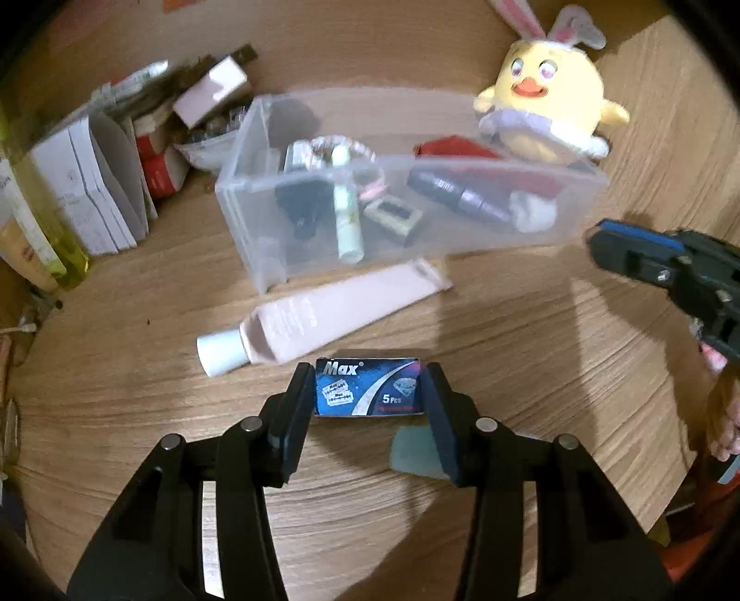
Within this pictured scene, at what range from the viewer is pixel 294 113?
0.686ft

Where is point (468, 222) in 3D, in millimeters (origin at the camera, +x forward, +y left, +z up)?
(163, -61, 47)

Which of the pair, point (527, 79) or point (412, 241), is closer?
point (412, 241)

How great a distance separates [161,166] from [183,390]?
206 millimetres

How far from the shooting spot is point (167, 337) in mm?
144

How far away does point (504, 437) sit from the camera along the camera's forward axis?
0.07 meters

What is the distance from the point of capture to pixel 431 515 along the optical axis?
0.10 m

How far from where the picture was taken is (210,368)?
118 millimetres

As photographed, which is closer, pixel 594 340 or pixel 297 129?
pixel 594 340

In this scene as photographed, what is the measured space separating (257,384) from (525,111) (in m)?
0.34

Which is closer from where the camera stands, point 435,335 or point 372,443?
point 372,443

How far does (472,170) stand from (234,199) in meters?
0.11

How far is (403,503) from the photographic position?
0.10 metres

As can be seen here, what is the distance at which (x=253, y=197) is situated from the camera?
11.1 cm

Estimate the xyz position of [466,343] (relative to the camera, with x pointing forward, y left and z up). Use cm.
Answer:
(15.0, -5.4, -2.5)

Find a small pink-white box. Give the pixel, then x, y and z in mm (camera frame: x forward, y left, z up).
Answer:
(213, 93), at (180, 144, 190)

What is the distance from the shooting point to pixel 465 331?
0.15 m

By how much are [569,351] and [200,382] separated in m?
0.22
